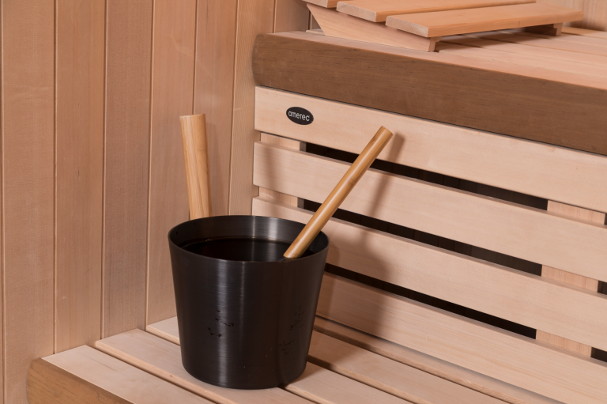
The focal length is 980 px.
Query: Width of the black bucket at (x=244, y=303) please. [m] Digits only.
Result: 0.23
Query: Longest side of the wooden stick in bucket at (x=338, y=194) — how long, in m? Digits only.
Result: 0.23
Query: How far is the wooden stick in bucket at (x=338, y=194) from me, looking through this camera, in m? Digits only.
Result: 1.40
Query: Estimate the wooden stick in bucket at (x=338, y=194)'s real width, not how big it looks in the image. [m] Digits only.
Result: 0.02
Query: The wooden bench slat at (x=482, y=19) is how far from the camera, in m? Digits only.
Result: 1.59
